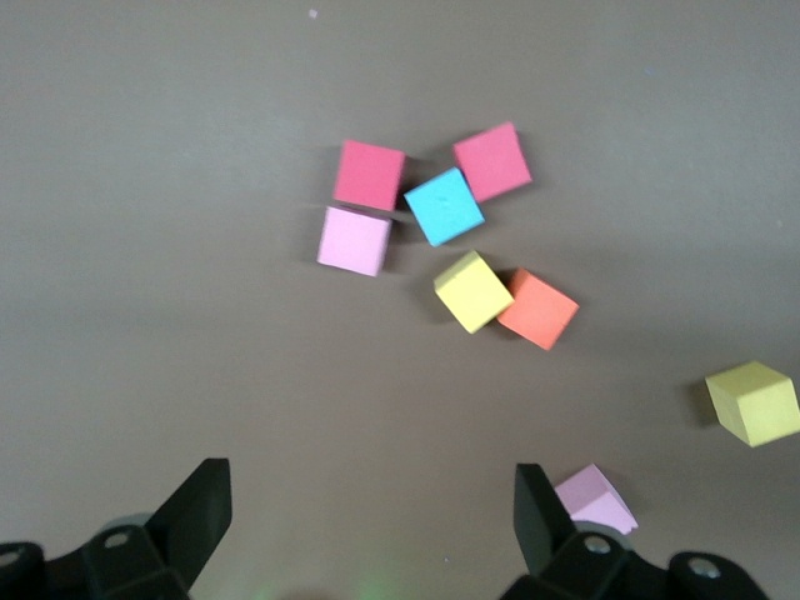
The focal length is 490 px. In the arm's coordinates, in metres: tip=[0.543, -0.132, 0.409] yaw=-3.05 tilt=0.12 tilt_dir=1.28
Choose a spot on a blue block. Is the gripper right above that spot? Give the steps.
Blue block: at (443, 208)
Going straight down, the gripper lands at: (410, 289)
Offset right in the image ≈ 0.037 m
Offset up in the image ≈ 0.093 m
Image right, in the arm's axes = (cos(yaw), sin(yaw)) = (cos(-3.05), sin(-3.05)) = (-0.996, -0.091)
Image up, in the arm's axes = (-sin(yaw), cos(yaw)) = (0.091, -0.996)
Move = offset right * image right + offset up * image up = 0.037 * (-0.996, -0.091) + 0.093 * (0.091, -0.996) = (-0.028, -0.096) m
Goal = tip + move = (0.543, -0.132) + (-0.028, -0.096) = (0.515, -0.228) m
Distance to move = sqrt((-0.028)^2 + (-0.096)^2) = 0.100 m
Lined up (within 0.02 m)? 0.100 >= 0.02, so no
